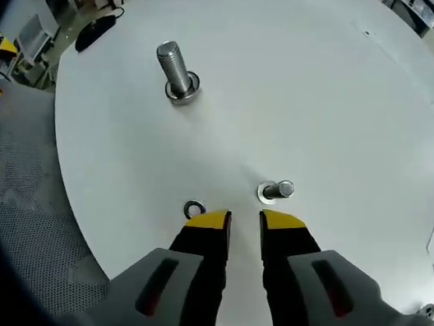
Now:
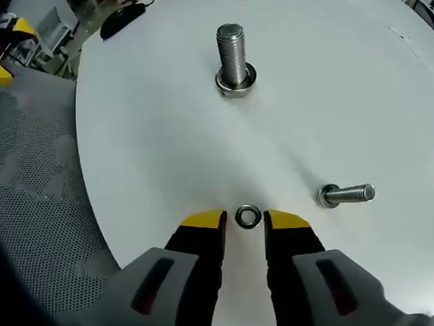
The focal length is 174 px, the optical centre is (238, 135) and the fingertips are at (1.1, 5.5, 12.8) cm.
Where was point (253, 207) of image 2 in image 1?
[199, 203]
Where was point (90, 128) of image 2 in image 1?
[69, 136]
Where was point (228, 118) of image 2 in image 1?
[177, 124]
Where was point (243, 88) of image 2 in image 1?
[189, 96]
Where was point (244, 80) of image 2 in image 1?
[189, 88]
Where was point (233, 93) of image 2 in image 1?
[181, 101]
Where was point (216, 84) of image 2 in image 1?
[166, 94]
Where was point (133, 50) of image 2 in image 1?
[103, 63]
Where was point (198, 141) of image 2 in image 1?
[152, 145]
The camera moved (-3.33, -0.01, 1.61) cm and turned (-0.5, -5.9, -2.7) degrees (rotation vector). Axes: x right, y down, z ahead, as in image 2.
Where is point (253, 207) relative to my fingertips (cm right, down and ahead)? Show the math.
In image 1: (199, 203)
Lens distortion: too large to triangulate
Estimated depth ≈ 12.4 cm
Right of the camera ≈ 1.2 cm
Down from the camera ≈ 5.5 cm
From the fingertips = (right, down, depth) - fingertips = (1.2, 5.5, 12.4) - (1.1, 5.5, 12.8) = (0.1, 0.0, -0.4) cm
Between the fingers? yes
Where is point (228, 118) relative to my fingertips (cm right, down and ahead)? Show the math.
In image 1: (177, 124)
Lens distortion: too large to triangulate
Estimated depth ≈ 15.2 cm
Right of the camera = (x - centre x) · depth / focal length = (228 - 238) · 15.2 / 174 = -0.9 cm
Down from the camera = (y - centre y) · depth / focal length = (118 - 135) · 15.2 / 174 = -1.5 cm
From the fingertips = (right, down, depth) - fingertips = (-0.9, -1.5, 15.2) - (1.1, 5.5, 12.8) = (-2.0, -7.0, 2.4) cm
Between the fingers? no
